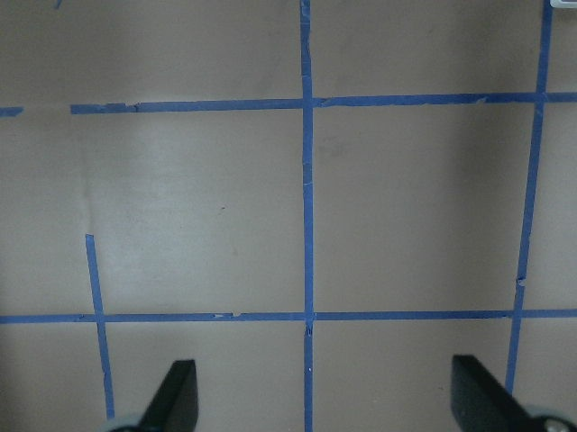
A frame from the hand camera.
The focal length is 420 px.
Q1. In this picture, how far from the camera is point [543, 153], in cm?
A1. 43.8 centimetres.

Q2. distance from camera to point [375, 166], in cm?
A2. 44.6 centimetres.

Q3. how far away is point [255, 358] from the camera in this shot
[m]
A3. 0.500 metres.

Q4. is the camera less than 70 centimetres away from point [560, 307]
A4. Yes.

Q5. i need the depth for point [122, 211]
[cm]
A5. 46.5 centimetres.

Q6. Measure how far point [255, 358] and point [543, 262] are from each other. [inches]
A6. 13.6 inches.

